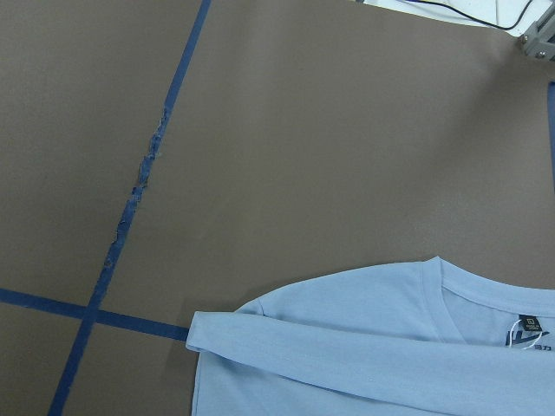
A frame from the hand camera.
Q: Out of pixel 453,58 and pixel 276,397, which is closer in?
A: Pixel 276,397 sits closer.
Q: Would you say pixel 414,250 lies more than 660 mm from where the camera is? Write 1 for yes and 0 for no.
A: 0
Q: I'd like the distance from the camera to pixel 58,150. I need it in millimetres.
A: Pixel 58,150 sits about 366 mm away.
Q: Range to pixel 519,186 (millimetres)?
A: The camera is 396 mm from pixel 519,186.
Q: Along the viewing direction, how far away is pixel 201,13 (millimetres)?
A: Roughly 442 mm.
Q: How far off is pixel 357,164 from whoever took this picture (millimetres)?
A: It's 389 mm away.
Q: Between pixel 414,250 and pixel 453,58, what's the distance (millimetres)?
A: Close to 238 mm.
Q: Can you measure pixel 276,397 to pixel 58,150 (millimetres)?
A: Roughly 285 mm.
